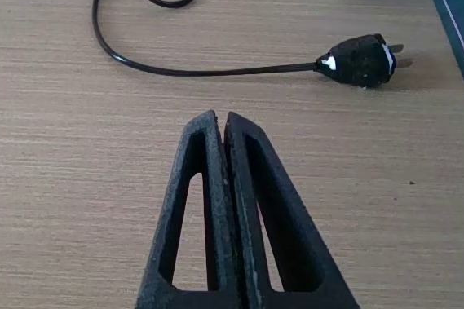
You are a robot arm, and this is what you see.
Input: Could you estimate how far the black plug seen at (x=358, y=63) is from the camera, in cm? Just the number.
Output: 34
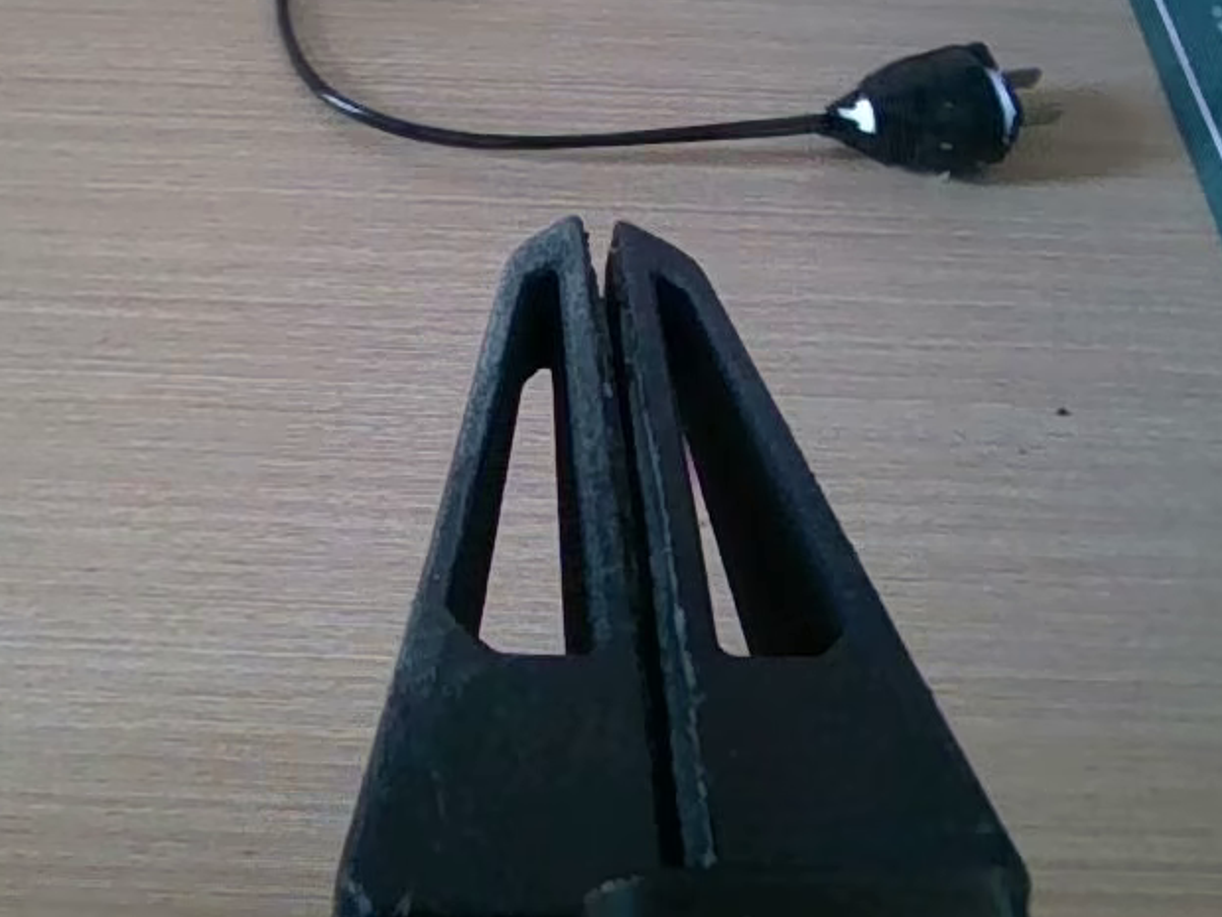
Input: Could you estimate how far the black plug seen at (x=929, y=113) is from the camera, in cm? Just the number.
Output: 34
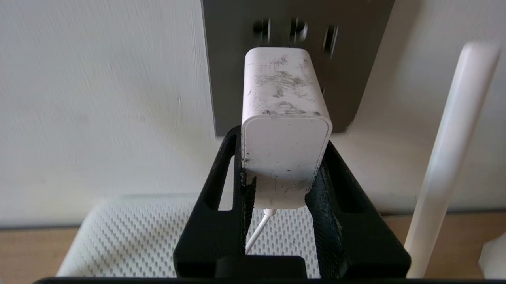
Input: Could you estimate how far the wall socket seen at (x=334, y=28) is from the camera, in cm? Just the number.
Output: 12
